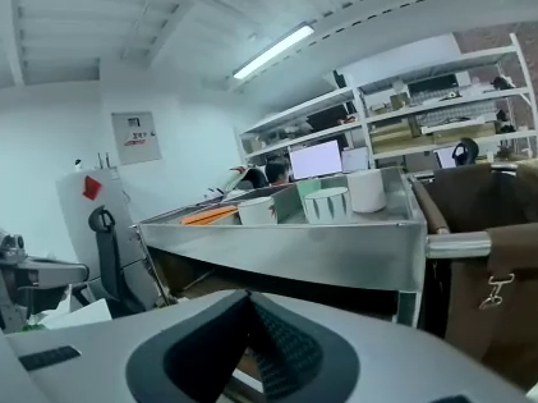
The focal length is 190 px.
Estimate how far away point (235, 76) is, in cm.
228.5
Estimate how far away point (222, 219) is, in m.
0.405
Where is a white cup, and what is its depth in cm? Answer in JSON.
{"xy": [367, 189], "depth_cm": 39.9}
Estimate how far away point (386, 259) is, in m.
0.166
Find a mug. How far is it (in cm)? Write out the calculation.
Location: (260, 211)
Edge pixels: (239, 216), (274, 210)
Size in pixels = sqrt((274 - 239)**2 + (216 - 210)**2) = 36 px
Physical size ~ 7.1 cm
Depth = focal length * physical size / size in pixels = 190 * 7.1 / 36 = 37.5 cm
